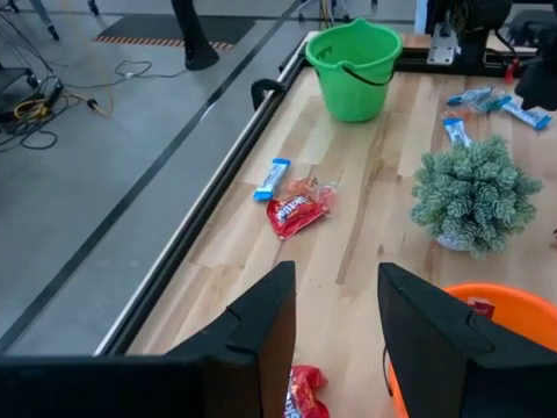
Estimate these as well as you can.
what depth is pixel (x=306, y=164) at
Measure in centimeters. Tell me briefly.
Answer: It's roughly 66.0cm from the lens.
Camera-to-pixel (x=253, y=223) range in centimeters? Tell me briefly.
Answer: The depth is 59.1cm.
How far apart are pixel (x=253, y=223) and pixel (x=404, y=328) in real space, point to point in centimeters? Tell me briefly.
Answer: About 51.2cm, straight-line.
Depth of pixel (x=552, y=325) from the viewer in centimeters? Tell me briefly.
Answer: 29.3cm.
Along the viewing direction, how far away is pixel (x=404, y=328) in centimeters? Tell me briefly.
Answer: Somewhere near 8.3cm.
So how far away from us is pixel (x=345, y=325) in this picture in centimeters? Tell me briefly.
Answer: I'd estimate 45.6cm.
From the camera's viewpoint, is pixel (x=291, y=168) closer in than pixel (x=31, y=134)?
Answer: Yes
